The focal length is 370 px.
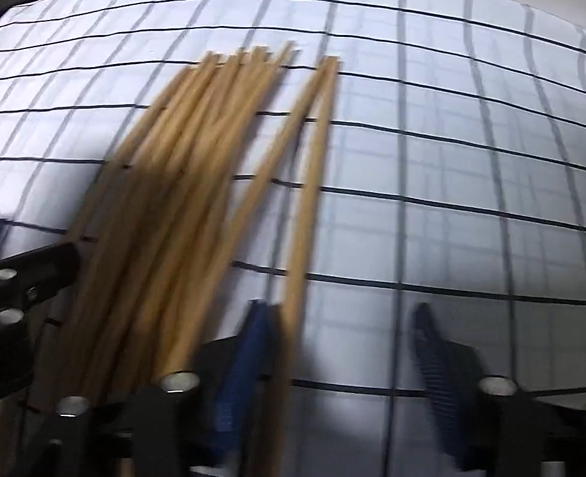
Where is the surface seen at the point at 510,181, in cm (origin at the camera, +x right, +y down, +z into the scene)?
(10.3, -2.7, 15.4)

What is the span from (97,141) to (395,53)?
0.178m

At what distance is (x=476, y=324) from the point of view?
0.125 m

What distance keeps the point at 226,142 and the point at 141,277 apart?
0.230 ft

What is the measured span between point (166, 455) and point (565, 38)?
0.317 m

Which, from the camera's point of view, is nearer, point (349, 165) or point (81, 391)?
point (81, 391)

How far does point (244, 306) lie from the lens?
0.133 m

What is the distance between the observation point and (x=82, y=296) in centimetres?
13.1

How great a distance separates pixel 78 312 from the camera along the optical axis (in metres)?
0.128

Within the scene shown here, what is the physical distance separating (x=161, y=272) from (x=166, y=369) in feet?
0.119

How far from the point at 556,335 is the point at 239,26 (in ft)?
0.812

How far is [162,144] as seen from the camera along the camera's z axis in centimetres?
16.4

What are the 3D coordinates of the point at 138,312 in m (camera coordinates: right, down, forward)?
(-0.058, 0.028, 0.129)

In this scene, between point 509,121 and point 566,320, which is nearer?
point 566,320

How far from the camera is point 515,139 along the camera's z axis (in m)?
0.166

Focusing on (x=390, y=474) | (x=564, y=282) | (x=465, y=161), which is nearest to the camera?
(x=390, y=474)

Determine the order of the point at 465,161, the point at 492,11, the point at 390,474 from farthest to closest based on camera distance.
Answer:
1. the point at 492,11
2. the point at 465,161
3. the point at 390,474

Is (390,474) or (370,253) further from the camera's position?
(370,253)

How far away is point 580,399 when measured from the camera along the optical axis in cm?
10.6

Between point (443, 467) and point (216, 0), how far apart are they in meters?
0.303

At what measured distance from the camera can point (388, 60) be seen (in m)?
0.194

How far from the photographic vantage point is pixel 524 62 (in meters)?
0.197

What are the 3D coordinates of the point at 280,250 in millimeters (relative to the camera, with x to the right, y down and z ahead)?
(-5, 5, 143)
